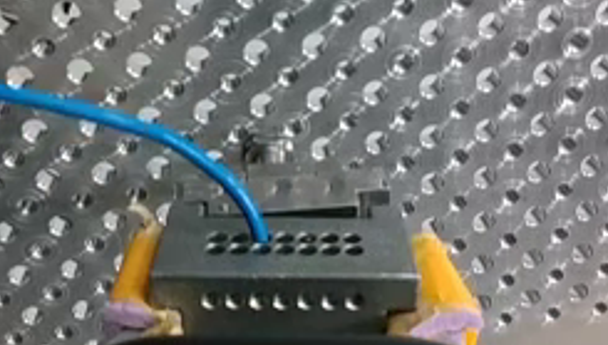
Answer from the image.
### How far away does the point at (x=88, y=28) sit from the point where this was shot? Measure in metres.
It's roughly 0.243 metres from the lens.

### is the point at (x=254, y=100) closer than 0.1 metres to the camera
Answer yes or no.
No

